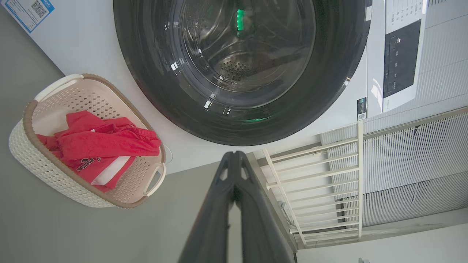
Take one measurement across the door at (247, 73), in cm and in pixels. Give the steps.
Actual size ≈ 46.3 cm
Edge pixels: (131, 73), (354, 73)
Size in the image = 354 − 131 = 223 px
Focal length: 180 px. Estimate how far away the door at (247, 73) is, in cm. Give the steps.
Distance = focal length × actual size ÷ size in the image = 180 × 46.3 ÷ 223 = 37.4 cm
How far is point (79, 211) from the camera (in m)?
0.405
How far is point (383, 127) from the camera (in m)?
1.354
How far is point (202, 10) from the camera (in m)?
0.366
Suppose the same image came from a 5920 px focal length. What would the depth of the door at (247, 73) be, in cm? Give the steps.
Distance = focal length × actual size ÷ size in the image = 5920 × 46.3 ÷ 223 = 1229.1 cm
